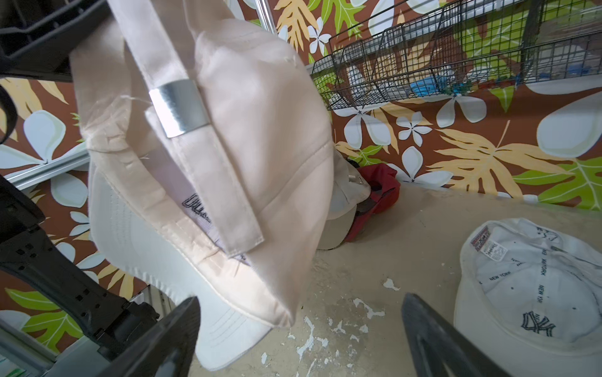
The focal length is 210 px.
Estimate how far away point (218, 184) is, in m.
0.11
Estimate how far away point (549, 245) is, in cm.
34.7
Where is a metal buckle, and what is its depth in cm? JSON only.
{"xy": [178, 108], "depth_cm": 10.6}
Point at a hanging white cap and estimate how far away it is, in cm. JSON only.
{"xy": [254, 137], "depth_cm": 11.8}
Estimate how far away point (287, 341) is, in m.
0.40
